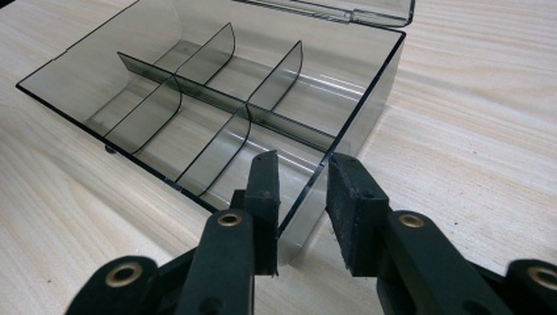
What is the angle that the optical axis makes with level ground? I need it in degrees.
56 deg.

